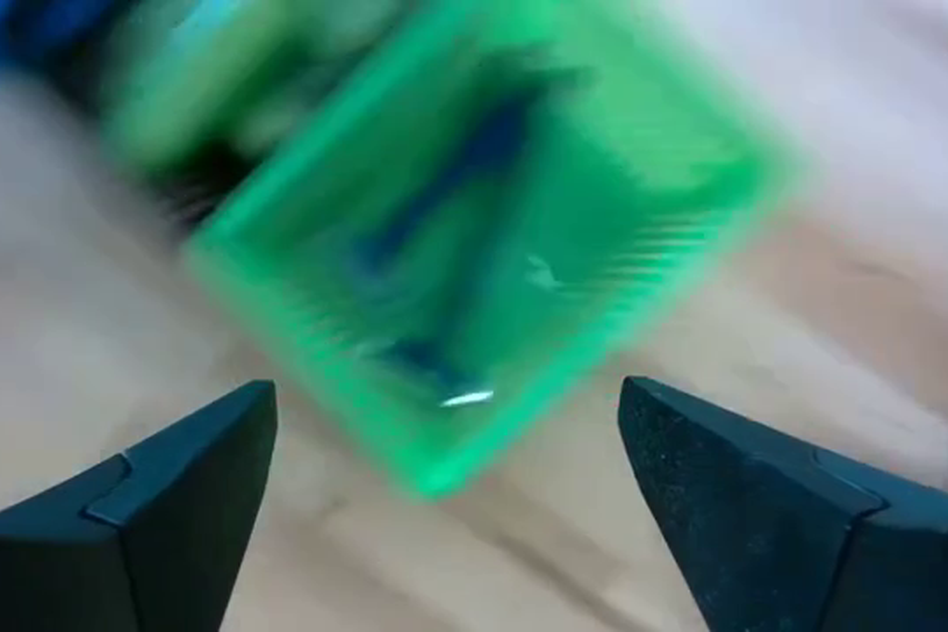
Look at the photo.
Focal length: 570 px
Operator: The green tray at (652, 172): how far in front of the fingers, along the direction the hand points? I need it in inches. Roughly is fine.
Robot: 5 in forward.
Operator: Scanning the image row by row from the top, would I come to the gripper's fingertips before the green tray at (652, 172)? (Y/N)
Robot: N.
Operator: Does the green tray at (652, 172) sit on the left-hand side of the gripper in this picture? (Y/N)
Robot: N.
